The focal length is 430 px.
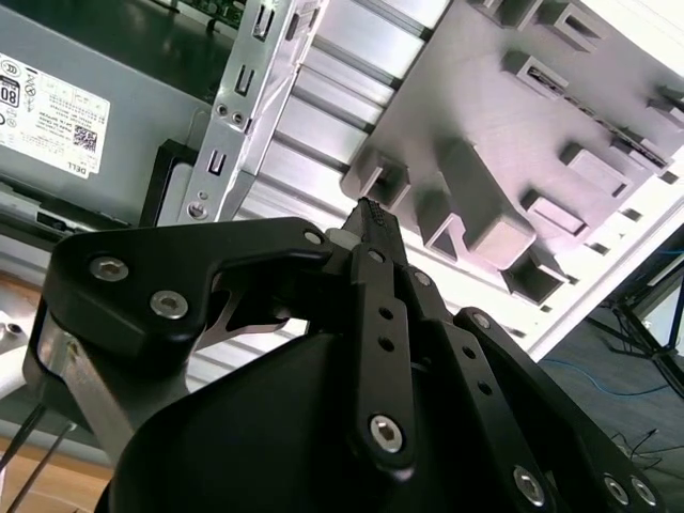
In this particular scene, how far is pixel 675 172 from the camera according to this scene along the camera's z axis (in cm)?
35.1

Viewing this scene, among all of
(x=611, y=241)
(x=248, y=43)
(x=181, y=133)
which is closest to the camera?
(x=248, y=43)

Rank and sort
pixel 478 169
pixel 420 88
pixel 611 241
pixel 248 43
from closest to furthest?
pixel 248 43 → pixel 478 169 → pixel 420 88 → pixel 611 241

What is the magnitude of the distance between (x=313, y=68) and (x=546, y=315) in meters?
0.332

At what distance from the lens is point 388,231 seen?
0.152 m

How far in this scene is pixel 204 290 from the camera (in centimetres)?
8.3

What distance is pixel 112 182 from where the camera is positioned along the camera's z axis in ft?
0.668

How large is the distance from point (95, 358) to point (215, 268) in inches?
1.08

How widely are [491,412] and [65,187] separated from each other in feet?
0.709

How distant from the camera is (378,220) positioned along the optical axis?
0.155m

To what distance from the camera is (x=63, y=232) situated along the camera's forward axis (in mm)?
209

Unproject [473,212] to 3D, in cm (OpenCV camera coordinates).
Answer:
(7.9, -2.4, 25.1)

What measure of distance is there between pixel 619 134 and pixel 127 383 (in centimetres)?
36.1

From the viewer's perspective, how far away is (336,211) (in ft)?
1.254

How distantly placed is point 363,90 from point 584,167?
0.607 feet

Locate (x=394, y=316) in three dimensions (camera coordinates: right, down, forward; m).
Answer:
(0.012, 0.015, 0.096)

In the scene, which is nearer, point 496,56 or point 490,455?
point 490,455

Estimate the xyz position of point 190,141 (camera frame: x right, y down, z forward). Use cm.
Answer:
(-6.8, -5.0, 19.0)

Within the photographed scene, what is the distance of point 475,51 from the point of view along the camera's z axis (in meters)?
0.304

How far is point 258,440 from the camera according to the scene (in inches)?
2.48

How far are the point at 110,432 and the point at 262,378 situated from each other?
2.7cm

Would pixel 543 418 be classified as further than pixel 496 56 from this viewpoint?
No

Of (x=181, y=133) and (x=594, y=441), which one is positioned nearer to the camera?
(x=594, y=441)
